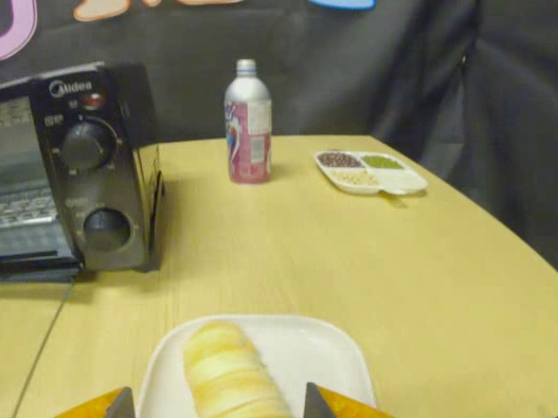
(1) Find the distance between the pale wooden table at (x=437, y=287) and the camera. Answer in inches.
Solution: Looks like 11.7 inches.
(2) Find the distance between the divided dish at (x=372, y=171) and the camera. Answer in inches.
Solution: Looks like 20.4 inches.
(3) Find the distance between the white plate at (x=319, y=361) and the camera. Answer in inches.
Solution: Looks like 8.2 inches.
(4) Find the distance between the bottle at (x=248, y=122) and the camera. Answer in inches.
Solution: Looks like 18.2 inches.
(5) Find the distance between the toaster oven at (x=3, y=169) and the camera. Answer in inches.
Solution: Looks like 15.2 inches.
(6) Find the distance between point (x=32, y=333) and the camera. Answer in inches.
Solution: Looks like 8.2 inches.
